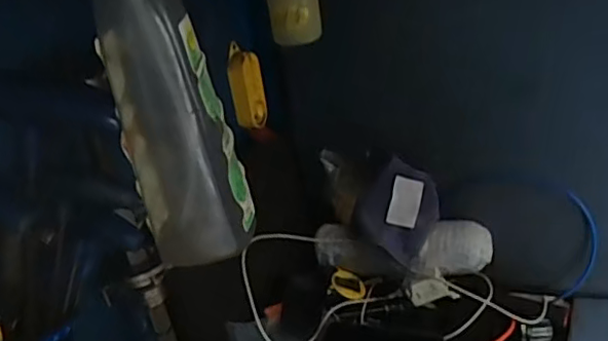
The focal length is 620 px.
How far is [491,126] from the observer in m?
0.850

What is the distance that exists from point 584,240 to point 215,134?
687 mm

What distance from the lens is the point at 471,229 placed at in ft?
2.855

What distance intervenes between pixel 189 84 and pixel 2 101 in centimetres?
16.7

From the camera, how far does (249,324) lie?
0.781 meters

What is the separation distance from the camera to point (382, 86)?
2.317 ft

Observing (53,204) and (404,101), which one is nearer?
(53,204)

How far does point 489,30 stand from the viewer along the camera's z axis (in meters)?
0.550

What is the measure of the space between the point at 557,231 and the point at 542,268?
0.077 meters

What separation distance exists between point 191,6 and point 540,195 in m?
0.531

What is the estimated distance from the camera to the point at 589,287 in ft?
2.842

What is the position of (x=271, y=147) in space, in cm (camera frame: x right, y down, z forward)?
(-5.0, -3.6, 95.3)

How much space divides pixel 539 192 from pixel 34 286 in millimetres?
640

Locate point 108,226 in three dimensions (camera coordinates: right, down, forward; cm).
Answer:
(-16.2, 4.6, 51.1)

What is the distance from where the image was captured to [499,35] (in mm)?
572

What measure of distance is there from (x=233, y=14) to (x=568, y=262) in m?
0.578

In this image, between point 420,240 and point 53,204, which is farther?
point 420,240

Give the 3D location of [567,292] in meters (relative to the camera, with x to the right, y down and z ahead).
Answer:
(0.373, 0.173, 0.876)

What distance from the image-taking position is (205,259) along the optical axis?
0.358 m

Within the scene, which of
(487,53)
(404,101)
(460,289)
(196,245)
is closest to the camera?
(196,245)

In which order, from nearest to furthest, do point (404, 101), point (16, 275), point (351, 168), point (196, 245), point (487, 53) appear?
point (196, 245) < point (16, 275) < point (487, 53) < point (404, 101) < point (351, 168)

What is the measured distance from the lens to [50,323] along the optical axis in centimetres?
51.0
